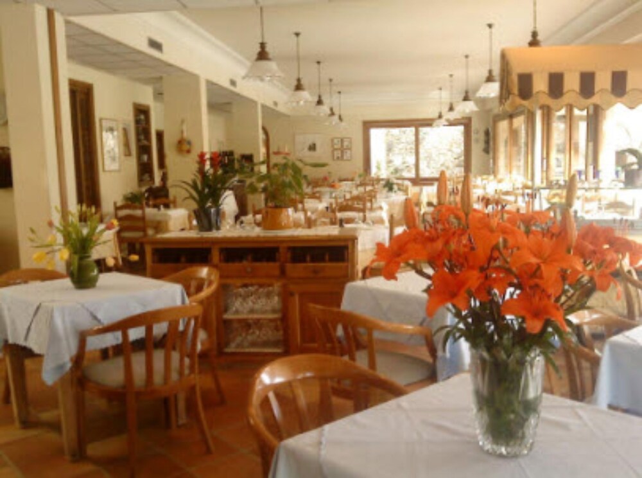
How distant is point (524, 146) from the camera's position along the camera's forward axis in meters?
12.4

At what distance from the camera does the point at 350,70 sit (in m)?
12.1

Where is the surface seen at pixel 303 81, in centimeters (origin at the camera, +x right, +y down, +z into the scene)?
(-35, -327, 1316)

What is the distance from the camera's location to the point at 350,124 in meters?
16.8

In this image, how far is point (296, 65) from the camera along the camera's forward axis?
440 inches

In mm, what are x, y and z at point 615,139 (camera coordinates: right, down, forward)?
(4073, -1369, 8711)

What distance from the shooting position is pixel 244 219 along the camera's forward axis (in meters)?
6.08

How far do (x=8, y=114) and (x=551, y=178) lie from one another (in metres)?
8.20

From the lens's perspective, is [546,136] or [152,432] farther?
[546,136]

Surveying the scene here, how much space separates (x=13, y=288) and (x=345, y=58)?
8229mm

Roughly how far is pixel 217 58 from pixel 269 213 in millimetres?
5660

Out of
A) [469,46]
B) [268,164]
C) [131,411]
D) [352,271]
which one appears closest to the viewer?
[131,411]

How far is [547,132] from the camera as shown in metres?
10.5

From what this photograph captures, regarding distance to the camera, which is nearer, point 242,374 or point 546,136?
point 242,374

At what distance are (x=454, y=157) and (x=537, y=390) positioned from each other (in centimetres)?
1588

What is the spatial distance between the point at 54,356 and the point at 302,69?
30.6ft

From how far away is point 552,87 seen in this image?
4867mm

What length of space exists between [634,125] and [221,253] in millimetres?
6476

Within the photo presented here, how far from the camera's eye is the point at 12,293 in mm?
3414

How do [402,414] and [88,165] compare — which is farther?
[88,165]

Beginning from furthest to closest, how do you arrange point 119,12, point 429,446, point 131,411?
point 119,12 → point 131,411 → point 429,446

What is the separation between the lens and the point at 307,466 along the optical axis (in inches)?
56.7

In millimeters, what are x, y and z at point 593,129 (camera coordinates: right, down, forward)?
(3840, -1542, 8891)
